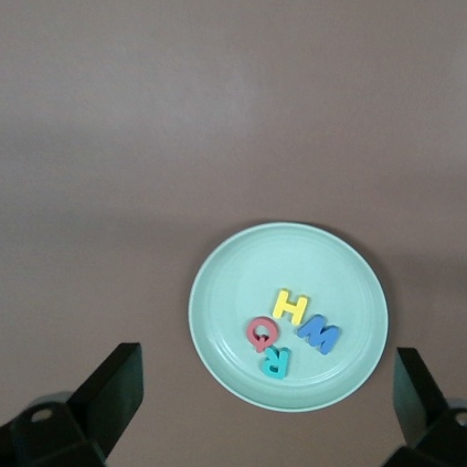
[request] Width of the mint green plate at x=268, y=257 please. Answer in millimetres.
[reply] 199 mm.
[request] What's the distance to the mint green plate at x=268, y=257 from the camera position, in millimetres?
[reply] 443 mm.
